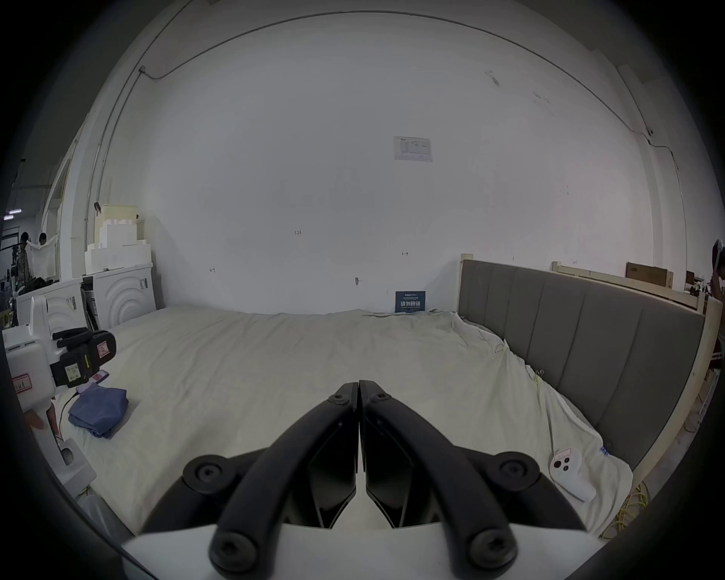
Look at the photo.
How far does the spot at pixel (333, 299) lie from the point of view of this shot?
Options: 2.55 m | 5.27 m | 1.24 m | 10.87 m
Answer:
1.24 m
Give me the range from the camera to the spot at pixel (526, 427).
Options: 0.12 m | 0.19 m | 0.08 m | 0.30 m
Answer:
0.30 m
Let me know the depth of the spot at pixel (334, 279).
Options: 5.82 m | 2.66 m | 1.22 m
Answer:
1.22 m
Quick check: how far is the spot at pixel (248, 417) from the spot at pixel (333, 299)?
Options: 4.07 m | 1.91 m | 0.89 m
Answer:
0.89 m
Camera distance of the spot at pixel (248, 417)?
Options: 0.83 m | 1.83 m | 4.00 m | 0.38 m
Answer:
0.38 m
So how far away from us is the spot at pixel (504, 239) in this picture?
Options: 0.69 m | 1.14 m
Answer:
1.14 m
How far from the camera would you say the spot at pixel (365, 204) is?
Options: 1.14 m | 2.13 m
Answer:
1.14 m
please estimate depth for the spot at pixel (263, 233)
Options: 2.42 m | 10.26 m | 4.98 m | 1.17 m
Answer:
1.17 m
